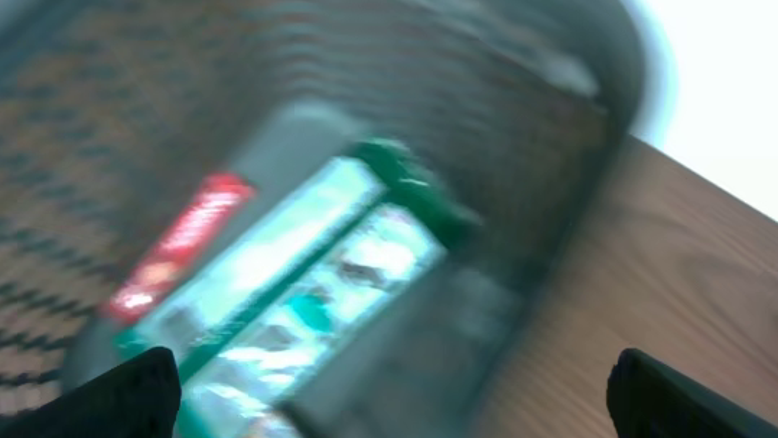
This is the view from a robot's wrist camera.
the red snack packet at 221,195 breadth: 3.7 cm
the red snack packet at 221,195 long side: 16.4 cm
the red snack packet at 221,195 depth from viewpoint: 44.7 cm
